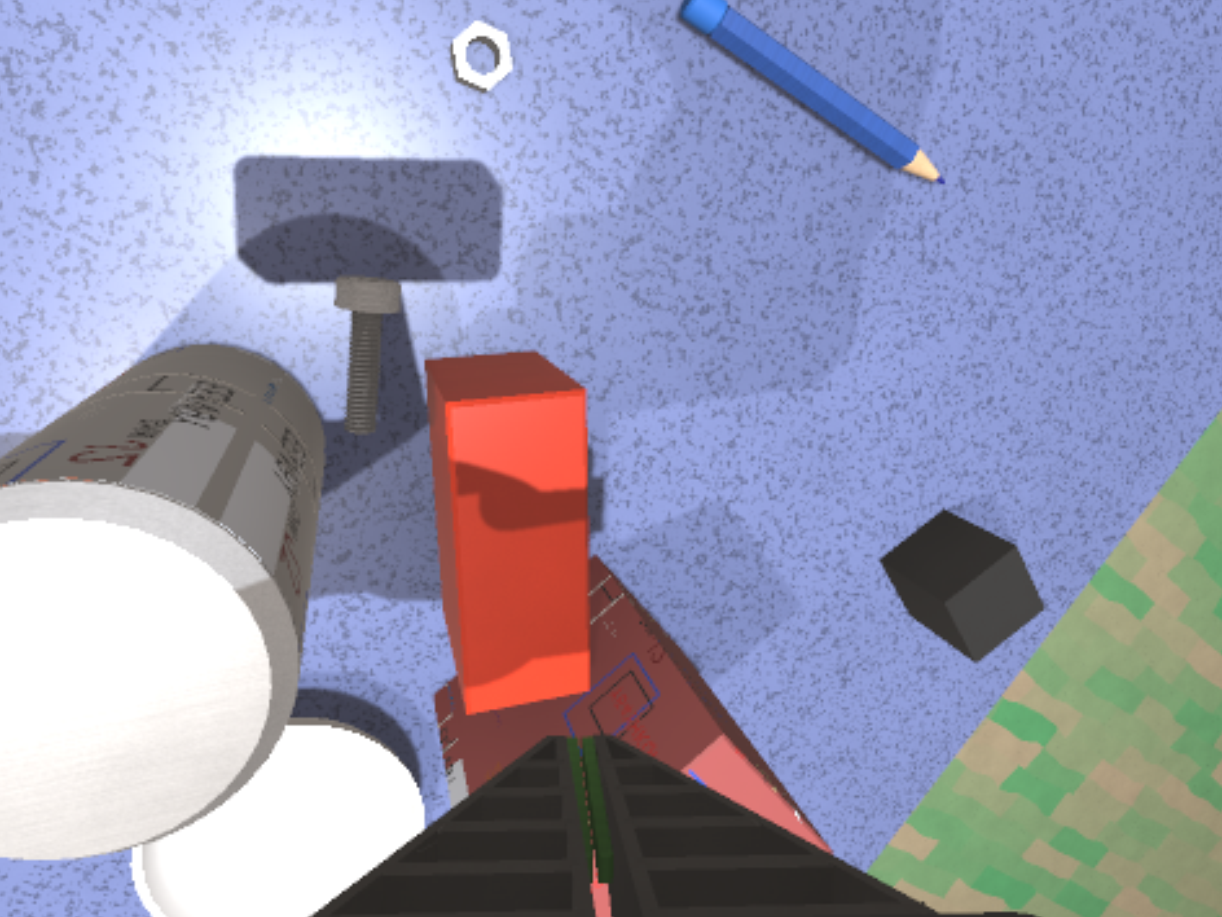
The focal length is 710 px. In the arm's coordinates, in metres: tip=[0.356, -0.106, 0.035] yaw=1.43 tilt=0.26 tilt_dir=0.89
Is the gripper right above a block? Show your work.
Block: pixel (511, 524)
Where the gripper would land: (505, 572)
Error right in the picture ≈ 0.002 m
Error up in the picture ≈ 0.013 m
Picture right, in the arm's axes = (cos(yaw), sin(yaw)) = (cos(1.43), sin(1.43)) = (0.140, 0.990)
Picture up, in the arm's axes = (-sin(yaw), cos(yaw)) = (-0.990, 0.140)
Move = error right × picture right + error up × picture up = 0.002 × (0.140, 0.990) + 0.013 × (-0.990, 0.140) = (-0.013, 0.004) m
New position = tip + move = (0.356, -0.106) + (-0.013, 0.004) = (0.343, -0.102) m
Length of the move = √((-0.013)² + 0.004²) = 0.014 m
Lined up (within 0.02 m)? 0.014 < 0.02, so yes
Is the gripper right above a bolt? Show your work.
Bolt: pixel (366, 343)
Where the gripper would land: (505, 572)
Error right in the picture ≈ -0.032 m
Error up in the picture ≈ 0.056 m
Picture right, in the arm's axes = (cos(yaw), sin(yaw)) = (cos(1.43), sin(1.43)) = (0.140, 0.990)
Picture up, in the arm's axes = (-sin(yaw), cos(yaw)) = (-0.990, 0.140)
Move = error right × picture right + error up × picture up = -0.032 × (0.140, 0.990) + 0.056 × (-0.990, 0.140) = (-0.060, -0.024) m
New position = tip + move = (0.356, -0.106) + (-0.060, -0.024) = (0.296, -0.130) m
Length of the move = √((-0.060)² + (-0.024)²) = 0.065 m
Lined up (within 0.02 m)? 0.065 ≥ 0.02, so no
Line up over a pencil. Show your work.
Pencil: pixel (803, 81)
Where the gripper would land: (505, 572)
Error right in the picture ≈ 0.109 m
Error up in the picture ≈ 0.134 m
Picture right, in the arm's axes = (cos(yaw), sin(yaw)) = (cos(1.43), sin(1.43)) = (0.140, 0.990)
Picture up, in the arm's axes = (-sin(yaw), cos(yaw)) = (-0.990, 0.140)
Move = error right × picture right + error up × picture up = 0.109 × (0.140, 0.990) + 0.134 × (-0.990, 0.140) = (-0.117, 0.127) m
New position = tip + move = (0.356, -0.106) + (-0.117, 0.127) = (0.239, 0.021) m
Length of the move = √((-0.117)² + 0.127²) = 0.173 m
Lined up to begin with (within 0.02 m)? 0.173 ≥ 0.02, so no
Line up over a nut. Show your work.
Nut: pixel (498, 50)
Where the gripper would land: (505, 572)
Error right in the picture ≈ 0.011 m
Error up in the picture ≈ 0.139 m
Picture right, in the arm's axes = (cos(yaw), sin(yaw)) = (cos(1.43), sin(1.43)) = (0.140, 0.990)
Picture up, in the arm's axes = (-sin(yaw), cos(yaw)) = (-0.990, 0.140)
Move = error right × picture right + error up × picture up = 0.011 × (0.140, 0.990) + 0.139 × (-0.990, 0.140) = (-0.136, 0.030) m
New position = tip + move = (0.356, -0.106) + (-0.136, 0.030) = (0.220, -0.076) m
Length of the move = √((-0.136)² + 0.030²) = 0.139 m
Lined up to begin with (within 0.02 m)? 0.139 ≥ 0.02, so no
